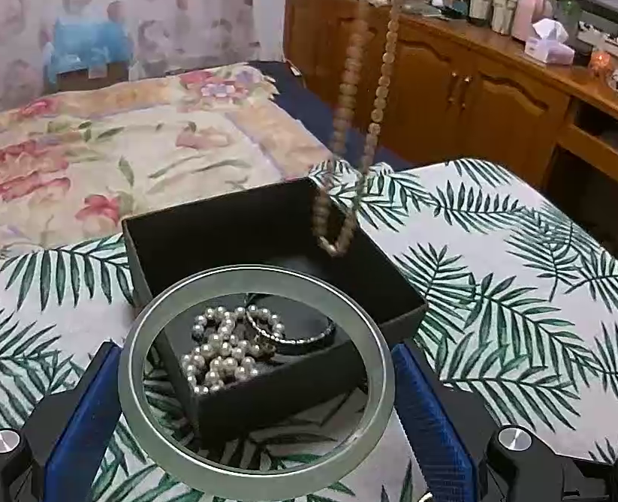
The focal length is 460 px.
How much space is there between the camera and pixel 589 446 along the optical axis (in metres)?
0.232

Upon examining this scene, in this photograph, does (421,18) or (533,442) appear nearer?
(533,442)

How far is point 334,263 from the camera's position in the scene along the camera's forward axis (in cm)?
30.1

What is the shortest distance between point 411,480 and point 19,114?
52.73 inches

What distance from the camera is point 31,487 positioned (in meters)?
0.062

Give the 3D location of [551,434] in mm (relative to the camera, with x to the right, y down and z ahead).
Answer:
(150, 112, 239)

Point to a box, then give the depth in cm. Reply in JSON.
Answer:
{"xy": [276, 245], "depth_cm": 32.1}

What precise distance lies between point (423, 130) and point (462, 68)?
291mm

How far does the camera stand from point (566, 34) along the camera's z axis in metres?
1.186

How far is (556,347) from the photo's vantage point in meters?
0.292

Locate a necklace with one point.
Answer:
[375,130]

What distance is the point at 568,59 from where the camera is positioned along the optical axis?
1.196 meters

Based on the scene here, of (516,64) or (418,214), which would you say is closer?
(418,214)

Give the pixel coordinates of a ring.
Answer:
[295, 332]

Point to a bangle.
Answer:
[254, 478]

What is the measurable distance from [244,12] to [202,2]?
21.9 cm

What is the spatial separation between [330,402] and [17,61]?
6.580 ft

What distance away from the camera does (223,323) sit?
0.256 meters

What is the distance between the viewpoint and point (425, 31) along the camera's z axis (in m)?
1.447

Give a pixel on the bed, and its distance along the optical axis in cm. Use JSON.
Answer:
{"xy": [81, 163], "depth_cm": 94.1}

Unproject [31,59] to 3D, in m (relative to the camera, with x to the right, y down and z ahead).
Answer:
(-1.167, -0.816, 1.588)

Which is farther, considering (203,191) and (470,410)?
(203,191)
